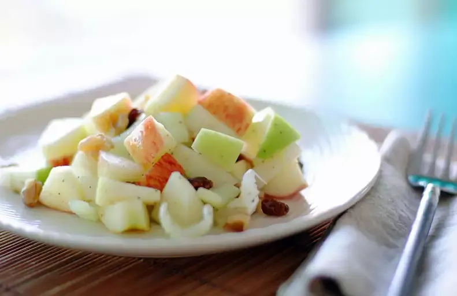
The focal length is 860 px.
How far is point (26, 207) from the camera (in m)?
0.38
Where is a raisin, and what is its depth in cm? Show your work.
Pixel: (274, 207)
Edge pixels: (262, 204), (288, 210)
Size in pixels = sqrt((288 - 262)**2 + (210 - 204)**2) = 27 px
True size ~ 1.2 cm
Distance from the camera = focal length * true size / size in pixels = 860 * 1.2 / 27 = 38.2 cm
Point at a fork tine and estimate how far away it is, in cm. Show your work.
Pixel: (436, 147)
Edge pixels: (430, 176), (443, 114)
Size in pixels = sqrt((443 - 430)**2 + (176 - 114)**2) = 63 px
True size ~ 3.2 cm
Distance from the camera = focal length * true size / size in pixels = 860 * 3.2 / 63 = 43.7 cm
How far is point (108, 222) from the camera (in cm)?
36.6
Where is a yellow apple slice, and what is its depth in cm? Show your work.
Pixel: (229, 110)
Edge pixels: (204, 94), (250, 124)
Size in pixels = sqrt((250 - 204)**2 + (124 - 94)**2) = 55 px
True size ~ 2.6 cm
Distance from the camera = focal length * true size / size in pixels = 860 * 2.6 / 55 = 40.7 cm
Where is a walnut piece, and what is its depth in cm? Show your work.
Pixel: (95, 144)
Edge pixels: (78, 145), (112, 142)
Size in pixels = sqrt((112 - 78)**2 + (145 - 142)**2) = 34 px
True size ~ 1.6 cm
Distance from the camera = focal length * true size / size in pixels = 860 * 1.6 / 34 = 40.5 cm
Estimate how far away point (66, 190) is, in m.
0.39
